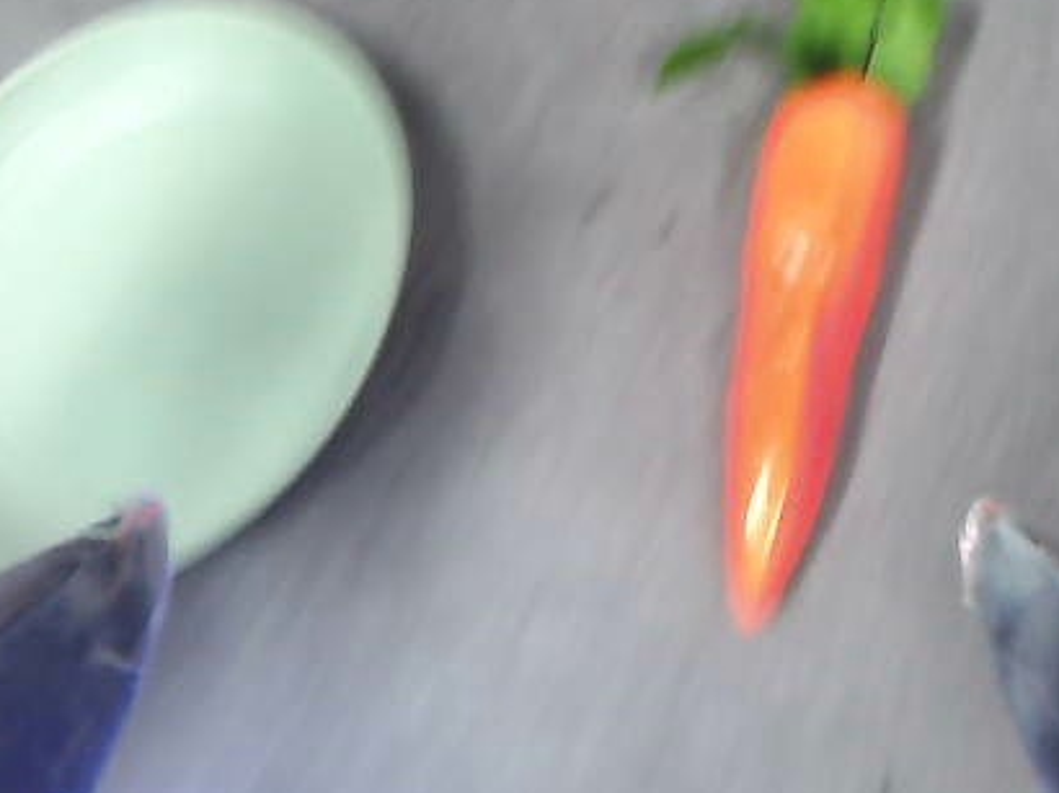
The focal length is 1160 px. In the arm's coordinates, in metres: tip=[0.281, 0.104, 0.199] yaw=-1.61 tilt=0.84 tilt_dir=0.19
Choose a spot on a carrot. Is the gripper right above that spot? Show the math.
Carrot: at (809, 339)
Going straight down, the gripper lands at: (742, 720)
Offset right in the image ≈ 0.025 m
Offset up in the image ≈ 0.090 m
Image right, in the arm's axes = (cos(yaw), sin(yaw)) = (cos(-1.61), sin(-1.61)) = (-0.039, -0.999)
Image up, in the arm's axes = (-sin(yaw), cos(yaw)) = (0.999, -0.039)
Move = offset right × image right + offset up × image up = 0.025 × (-0.039, -0.999) + 0.090 × (0.999, -0.039) = (0.089, -0.028) m
Target = tip + move = (0.281, 0.104) + (0.089, -0.028) = (0.370, 0.076) m
Distance to move = √(0.089² + (-0.028)²) = 0.093 m
Lined up (within 0.02 m)? 0.093 ≥ 0.02, so no
